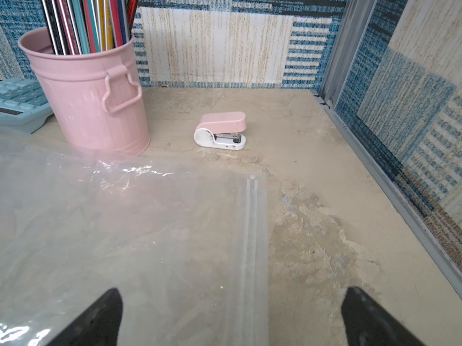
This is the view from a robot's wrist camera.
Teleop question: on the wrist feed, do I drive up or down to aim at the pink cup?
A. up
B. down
A
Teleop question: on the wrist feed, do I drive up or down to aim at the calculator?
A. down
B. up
B
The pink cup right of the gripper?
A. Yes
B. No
B
